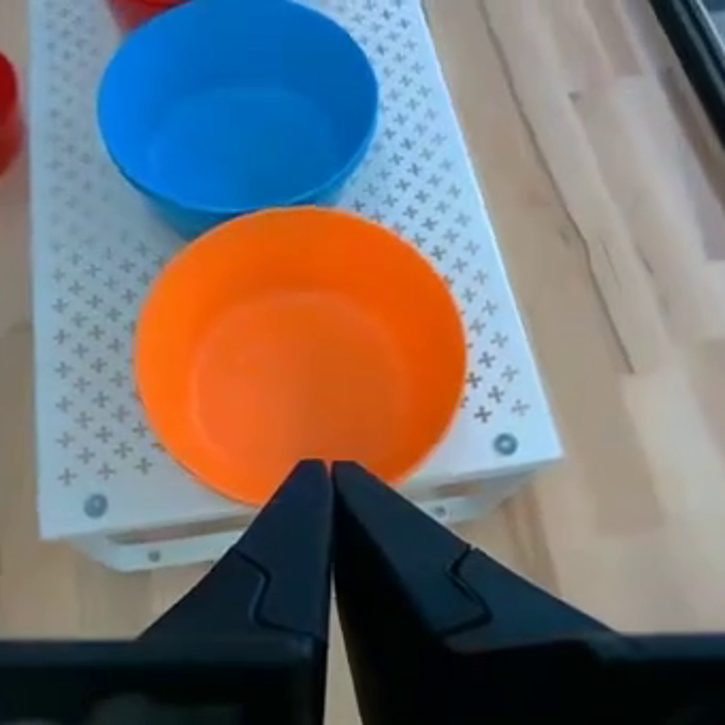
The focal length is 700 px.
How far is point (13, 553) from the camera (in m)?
0.407
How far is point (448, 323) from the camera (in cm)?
24.9
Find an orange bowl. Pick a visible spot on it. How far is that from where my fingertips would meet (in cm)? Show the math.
Where the fingertips would meet: pixel (346, 499), depth: about 10.9 cm
Orange bowl: pixel (303, 337), depth: about 27.8 cm
Ahead = object depth - fingertip depth = 27.8 - 10.9 = 16.9 cm
Right of the fingertips: about -0.1 cm
Down from the fingertips: about -3.6 cm
Straight-line distance = sqrt(ahead^2 + right^2 + down^2) = sqrt(16.9^2 + (-0.1)^2 + (-3.6)^2) = 17.3 cm
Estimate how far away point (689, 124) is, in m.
0.516
